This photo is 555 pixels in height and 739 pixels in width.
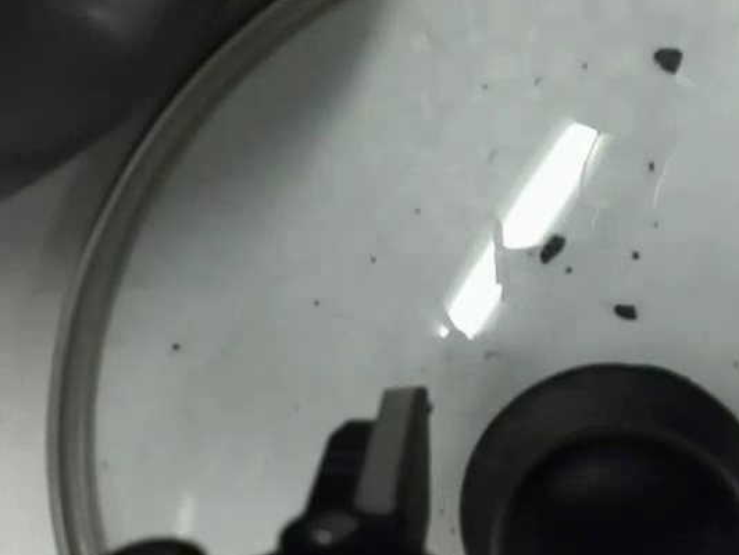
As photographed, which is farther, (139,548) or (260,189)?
(260,189)

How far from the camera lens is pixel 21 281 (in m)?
0.250

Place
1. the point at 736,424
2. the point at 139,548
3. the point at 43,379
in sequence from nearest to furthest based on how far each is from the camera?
the point at 139,548 → the point at 736,424 → the point at 43,379

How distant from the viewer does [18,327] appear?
25.1 centimetres

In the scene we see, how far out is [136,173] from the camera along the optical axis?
0.239 m

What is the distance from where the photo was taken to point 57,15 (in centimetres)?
14.9

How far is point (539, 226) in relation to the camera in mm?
223

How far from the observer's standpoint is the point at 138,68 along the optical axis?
0.188 meters

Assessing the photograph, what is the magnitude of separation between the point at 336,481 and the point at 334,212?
0.111 meters

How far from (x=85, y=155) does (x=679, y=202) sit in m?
0.134

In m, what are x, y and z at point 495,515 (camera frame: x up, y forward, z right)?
(-0.047, 0.197, 0.025)

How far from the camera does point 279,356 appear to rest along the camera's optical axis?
0.238 meters

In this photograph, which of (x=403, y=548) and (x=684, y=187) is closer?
(x=403, y=548)

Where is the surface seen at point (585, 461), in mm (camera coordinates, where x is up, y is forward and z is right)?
(-34, 185, 40)

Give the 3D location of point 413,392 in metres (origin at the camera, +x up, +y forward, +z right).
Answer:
(-0.017, 0.154, 0.007)

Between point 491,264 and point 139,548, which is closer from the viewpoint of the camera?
point 139,548

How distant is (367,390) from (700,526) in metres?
0.085

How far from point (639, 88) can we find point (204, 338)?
0.113 metres

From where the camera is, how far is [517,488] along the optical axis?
19.1cm

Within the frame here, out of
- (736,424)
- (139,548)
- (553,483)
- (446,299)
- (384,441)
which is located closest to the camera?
(139,548)

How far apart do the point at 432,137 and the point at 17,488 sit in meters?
0.130

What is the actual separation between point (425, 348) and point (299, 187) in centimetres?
4.6

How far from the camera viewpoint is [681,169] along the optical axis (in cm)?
21.5
